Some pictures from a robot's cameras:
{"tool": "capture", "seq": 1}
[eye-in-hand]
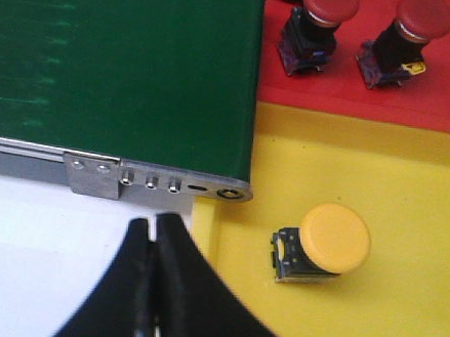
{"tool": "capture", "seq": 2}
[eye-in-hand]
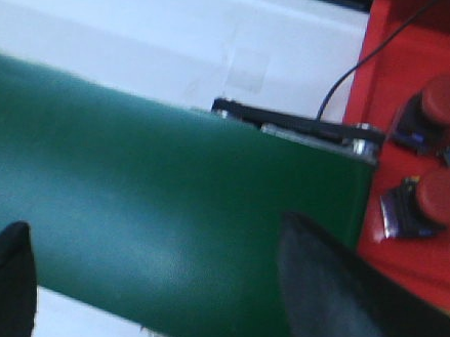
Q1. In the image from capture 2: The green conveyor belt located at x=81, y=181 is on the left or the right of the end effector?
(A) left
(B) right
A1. A

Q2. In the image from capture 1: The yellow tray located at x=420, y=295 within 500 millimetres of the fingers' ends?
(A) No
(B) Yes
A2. B

